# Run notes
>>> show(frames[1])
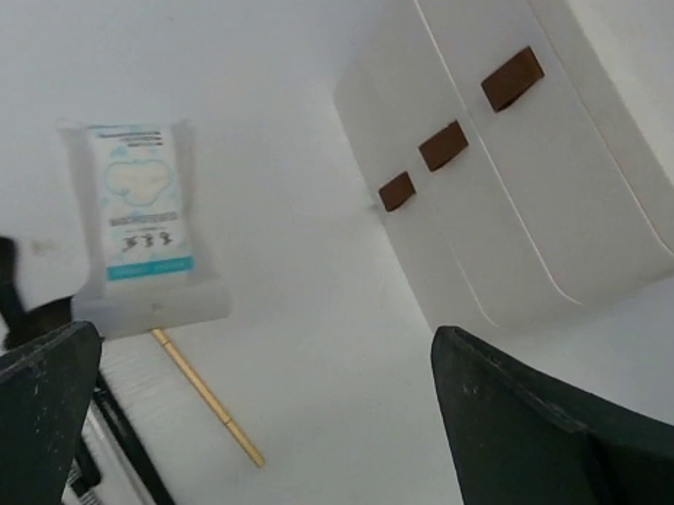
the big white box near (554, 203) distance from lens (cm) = 38
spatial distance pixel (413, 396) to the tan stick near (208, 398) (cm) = 17
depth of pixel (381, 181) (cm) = 50
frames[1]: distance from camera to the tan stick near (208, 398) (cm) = 40
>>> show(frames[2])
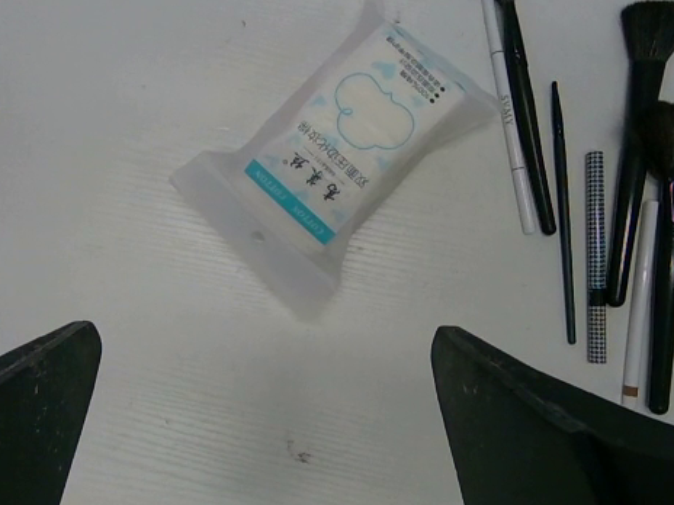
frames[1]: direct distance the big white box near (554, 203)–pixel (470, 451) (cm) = 29
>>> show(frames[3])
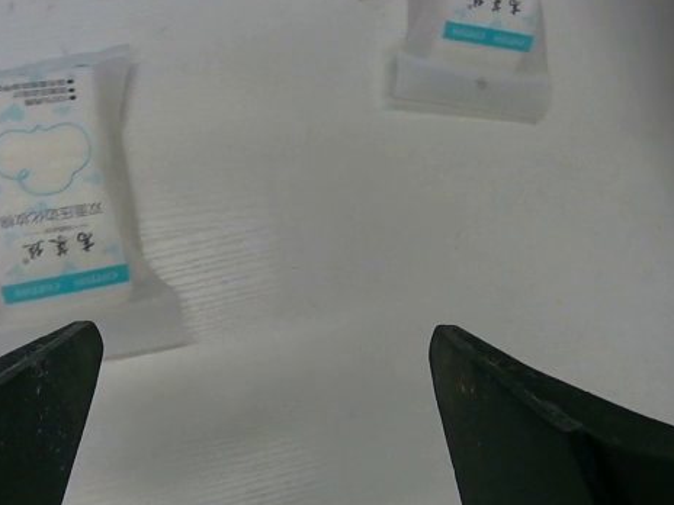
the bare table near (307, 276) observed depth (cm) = 34
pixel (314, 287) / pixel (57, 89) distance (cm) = 18
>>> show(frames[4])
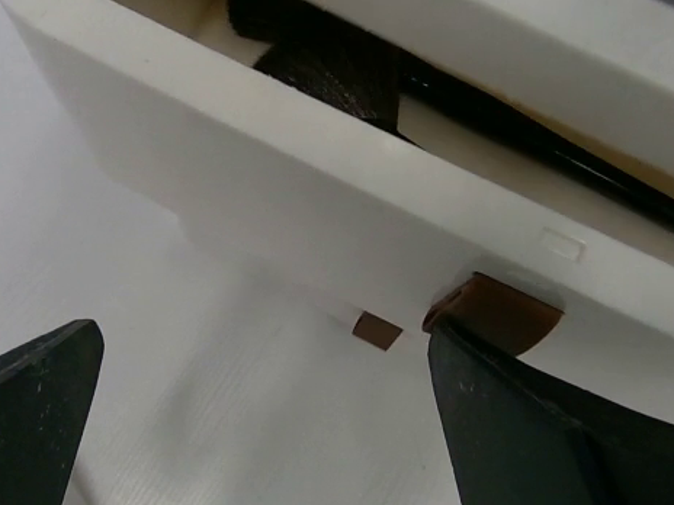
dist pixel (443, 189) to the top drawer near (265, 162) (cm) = 3
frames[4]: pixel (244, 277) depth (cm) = 33
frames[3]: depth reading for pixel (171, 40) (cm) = 34
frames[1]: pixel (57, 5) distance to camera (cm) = 47
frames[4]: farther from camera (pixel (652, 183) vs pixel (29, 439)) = pixel (652, 183)
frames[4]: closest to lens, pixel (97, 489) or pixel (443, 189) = pixel (443, 189)
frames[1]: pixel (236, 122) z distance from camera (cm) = 49
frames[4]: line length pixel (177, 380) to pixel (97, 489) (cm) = 7
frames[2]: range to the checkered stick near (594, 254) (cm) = 36
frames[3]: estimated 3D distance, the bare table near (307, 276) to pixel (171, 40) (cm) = 16
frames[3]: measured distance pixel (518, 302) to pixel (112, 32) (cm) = 30
